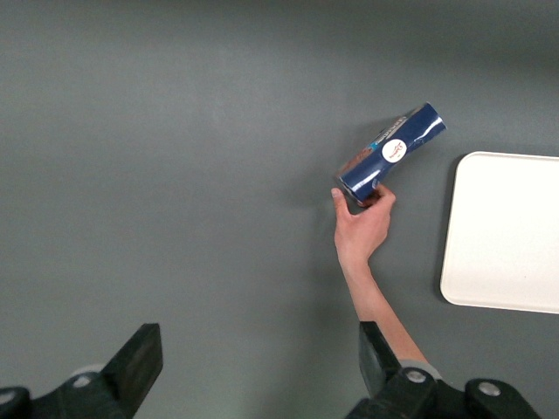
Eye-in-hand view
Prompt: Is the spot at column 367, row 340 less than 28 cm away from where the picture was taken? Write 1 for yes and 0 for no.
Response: 1

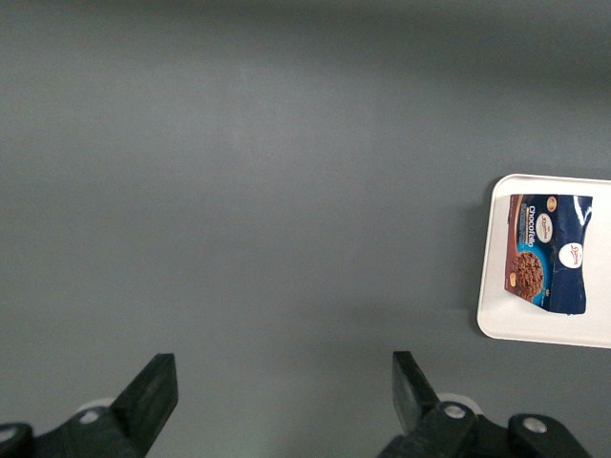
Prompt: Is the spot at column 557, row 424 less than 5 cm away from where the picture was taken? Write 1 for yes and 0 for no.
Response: 0

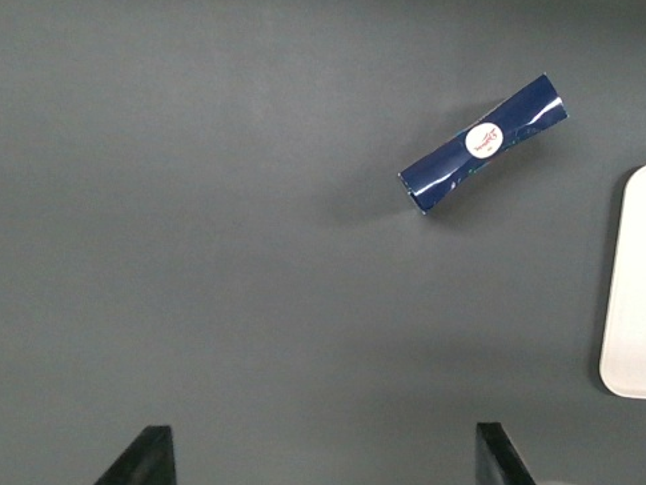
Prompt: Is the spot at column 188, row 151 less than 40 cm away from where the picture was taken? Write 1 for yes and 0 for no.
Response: 0

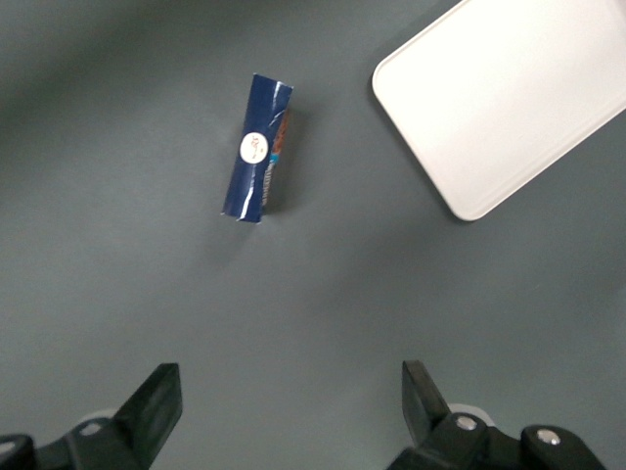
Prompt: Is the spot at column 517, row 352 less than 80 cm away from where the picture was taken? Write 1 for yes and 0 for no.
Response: 1

